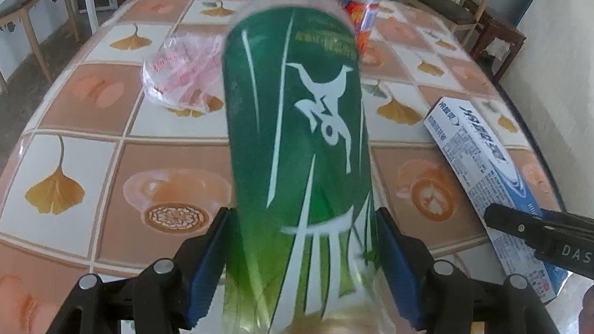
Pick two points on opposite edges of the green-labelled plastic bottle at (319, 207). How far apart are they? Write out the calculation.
Actual size ≈ 5.2 cm
Endpoints: (236, 212), (373, 205)
Size in pixels = √((373 − 236)² + (212 − 205)²) = 137 px
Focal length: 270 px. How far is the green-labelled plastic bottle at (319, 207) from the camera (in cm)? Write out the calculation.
Depth = focal length × actual size / size in pixels = 270 × 5.2 / 137 = 10.2 cm
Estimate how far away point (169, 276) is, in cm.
6.6
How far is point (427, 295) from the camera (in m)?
0.065
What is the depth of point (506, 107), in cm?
32.8
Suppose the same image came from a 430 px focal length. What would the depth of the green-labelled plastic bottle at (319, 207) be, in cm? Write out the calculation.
Depth = focal length × actual size / size in pixels = 430 × 5.2 / 137 = 16.3 cm
